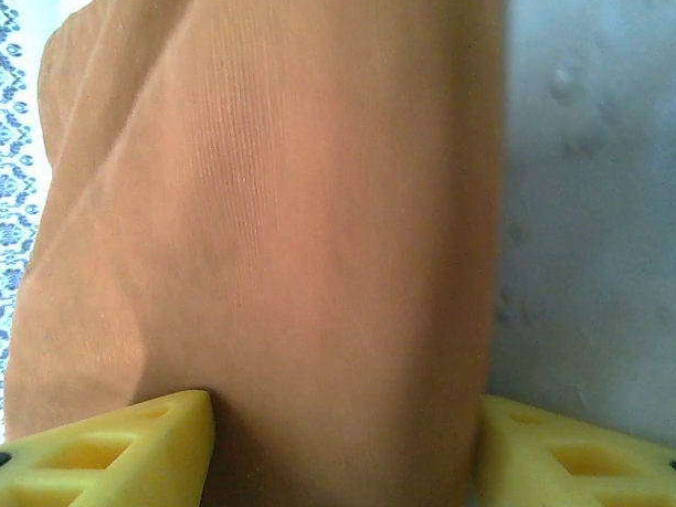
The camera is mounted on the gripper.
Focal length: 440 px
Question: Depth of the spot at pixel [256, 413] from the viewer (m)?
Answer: Approx. 0.089 metres

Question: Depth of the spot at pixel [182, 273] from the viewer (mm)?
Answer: Approx. 99 millimetres

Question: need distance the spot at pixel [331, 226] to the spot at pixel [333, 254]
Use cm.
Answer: Approx. 0.5 centimetres

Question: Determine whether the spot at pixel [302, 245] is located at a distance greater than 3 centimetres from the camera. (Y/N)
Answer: Y

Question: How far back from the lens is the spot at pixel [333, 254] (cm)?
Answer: Approx. 8.0 centimetres

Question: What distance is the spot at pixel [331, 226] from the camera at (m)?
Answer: Approx. 0.080 metres

